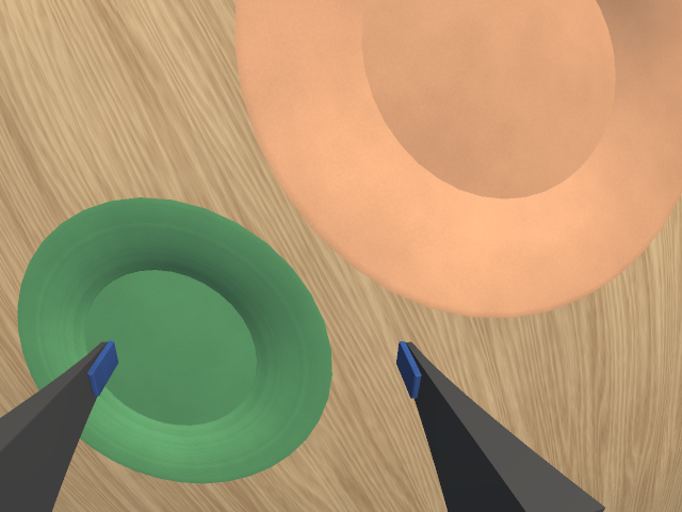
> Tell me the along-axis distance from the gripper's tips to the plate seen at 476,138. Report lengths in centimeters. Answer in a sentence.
To be level with the plate seen at 476,138, the gripper must still advance 3.8 centimeters.
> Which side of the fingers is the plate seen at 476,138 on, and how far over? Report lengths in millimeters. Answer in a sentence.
The TCP must translate sideways to align with the plate seen at 476,138, by 87 millimeters right.
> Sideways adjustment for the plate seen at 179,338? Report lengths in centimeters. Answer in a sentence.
To be in line with the plate seen at 179,338, the fingertips should slide 3.7 centimeters left.
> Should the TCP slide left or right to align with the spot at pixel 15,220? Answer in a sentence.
To bring the tool in line with the spot at pixel 15,220, nudge it left.
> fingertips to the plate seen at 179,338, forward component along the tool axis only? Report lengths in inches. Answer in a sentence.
Ignoring sideways offset, the plate seen at 179,338 is ahead of the fingertips along the approach axis by 1.7 inches.
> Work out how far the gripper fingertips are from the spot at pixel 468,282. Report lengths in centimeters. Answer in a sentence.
The spot at pixel 468,282 lies roughly 8.7 centimeters from the fingertips.
